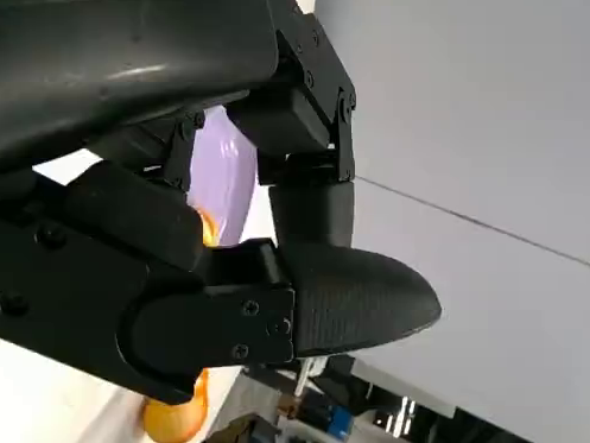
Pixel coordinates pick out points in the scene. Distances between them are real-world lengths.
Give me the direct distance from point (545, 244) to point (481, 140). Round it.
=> 14 centimetres
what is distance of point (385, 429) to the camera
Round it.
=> 329 centimetres
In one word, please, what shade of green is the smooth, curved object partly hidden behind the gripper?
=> Purple.
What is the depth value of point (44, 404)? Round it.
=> 27 centimetres
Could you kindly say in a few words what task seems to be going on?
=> Possibly handling orange items near a purple dish.
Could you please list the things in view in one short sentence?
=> There is a black gripper, a purple dish-like object, some orange items, a pale surface, a grey wall and some background clutter.
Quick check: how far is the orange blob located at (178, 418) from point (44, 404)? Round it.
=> 16 centimetres
